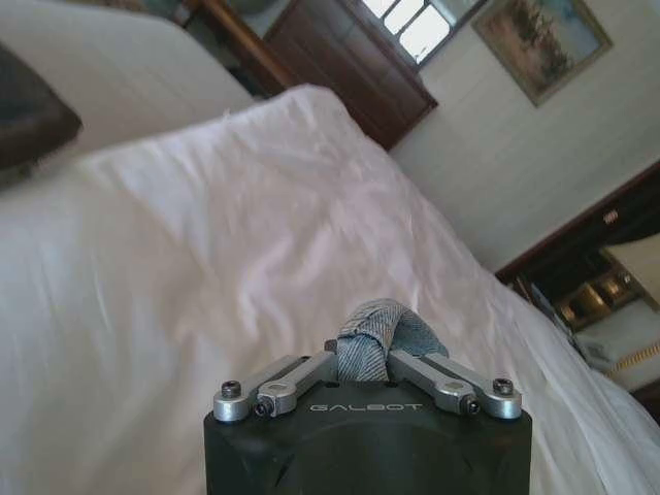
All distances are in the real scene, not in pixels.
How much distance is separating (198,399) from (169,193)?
0.205m

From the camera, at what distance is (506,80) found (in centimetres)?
297.9

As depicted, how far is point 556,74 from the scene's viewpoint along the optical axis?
2.917m

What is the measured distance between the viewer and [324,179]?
0.792 metres

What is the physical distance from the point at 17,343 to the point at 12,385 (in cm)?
2.1

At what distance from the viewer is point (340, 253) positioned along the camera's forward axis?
2.040 ft

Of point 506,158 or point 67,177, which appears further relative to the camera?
point 506,158

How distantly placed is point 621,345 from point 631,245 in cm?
55.3

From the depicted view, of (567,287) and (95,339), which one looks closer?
(95,339)

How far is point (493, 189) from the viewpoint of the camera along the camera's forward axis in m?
3.335

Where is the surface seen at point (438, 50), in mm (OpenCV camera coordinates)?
(779, -1477, 2941)

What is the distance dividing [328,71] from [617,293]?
2183 mm

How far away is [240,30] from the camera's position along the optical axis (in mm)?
1345

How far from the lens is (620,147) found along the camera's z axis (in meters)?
3.078

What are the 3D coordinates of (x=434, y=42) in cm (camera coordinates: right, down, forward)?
(73.9, -151.1, 290.4)

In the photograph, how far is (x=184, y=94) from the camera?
3.244ft

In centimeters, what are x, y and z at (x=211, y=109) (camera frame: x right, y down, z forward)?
(-31.2, -37.3, 105.5)

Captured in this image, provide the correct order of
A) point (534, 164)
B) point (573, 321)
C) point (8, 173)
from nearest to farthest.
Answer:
point (8, 173), point (573, 321), point (534, 164)

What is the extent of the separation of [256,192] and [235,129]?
5.87 inches

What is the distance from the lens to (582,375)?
47.06 inches

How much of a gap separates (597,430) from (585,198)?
285.4 centimetres

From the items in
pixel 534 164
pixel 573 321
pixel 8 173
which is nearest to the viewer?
pixel 8 173
